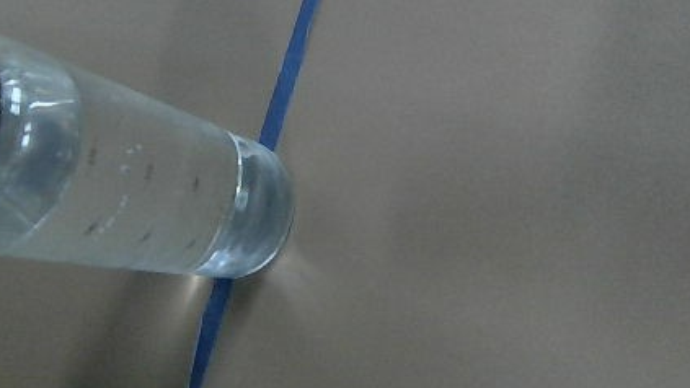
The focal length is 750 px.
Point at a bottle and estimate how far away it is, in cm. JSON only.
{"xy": [8, 152], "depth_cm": 19.5}
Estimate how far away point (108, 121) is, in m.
0.225
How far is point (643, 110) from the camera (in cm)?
28.2
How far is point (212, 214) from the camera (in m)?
0.272
